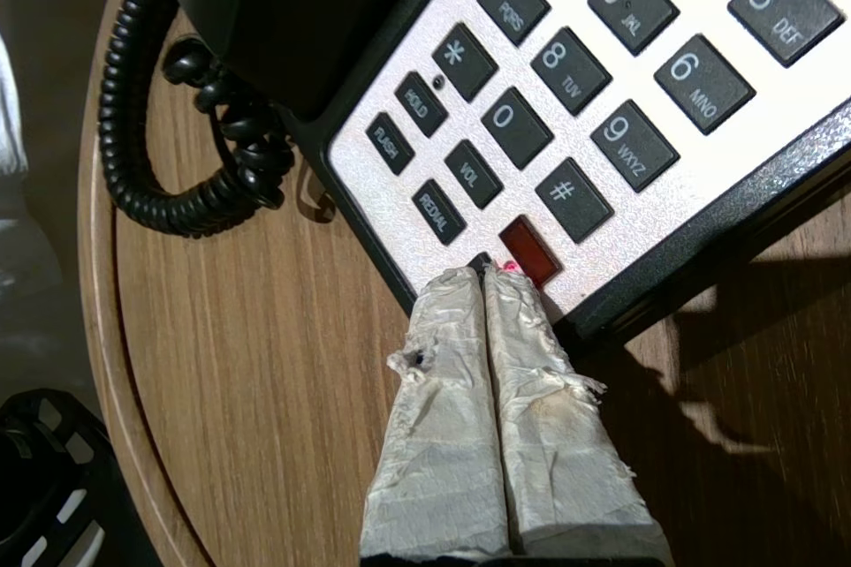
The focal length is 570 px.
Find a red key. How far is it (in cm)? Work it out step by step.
Pixel: (530, 250)
Endpoints: (509, 223), (549, 278)
Span in pixels = √((549 − 509)² + (278 − 223)²) = 68 px
True span ≈ 1.5 cm
Distance from the camera = focal length × true span / span in pixels = 570 × 1.5 / 68 = 12.6 cm
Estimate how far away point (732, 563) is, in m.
0.139
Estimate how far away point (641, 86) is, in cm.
10.5
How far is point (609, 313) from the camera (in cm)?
11.4
